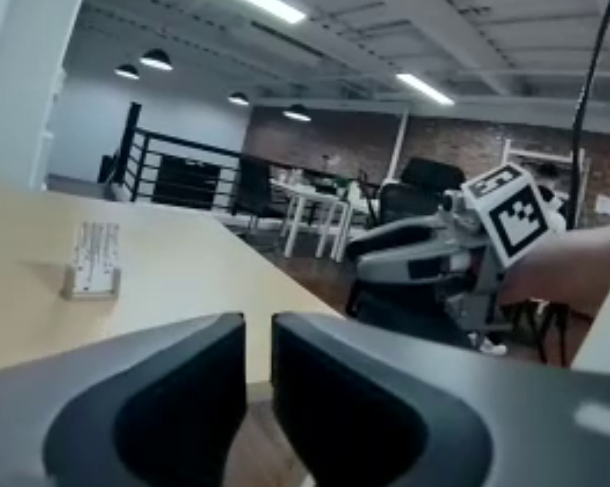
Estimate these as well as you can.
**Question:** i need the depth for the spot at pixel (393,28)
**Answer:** 356.4 centimeters

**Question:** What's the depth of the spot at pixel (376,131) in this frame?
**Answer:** 480.2 centimeters

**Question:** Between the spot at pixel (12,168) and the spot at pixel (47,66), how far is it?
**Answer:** 46.1 centimeters

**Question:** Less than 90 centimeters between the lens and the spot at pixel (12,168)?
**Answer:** No

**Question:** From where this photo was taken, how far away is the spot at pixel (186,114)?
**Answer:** 396.8 centimeters

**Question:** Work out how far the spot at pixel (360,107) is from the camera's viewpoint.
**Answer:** 474.8 centimeters

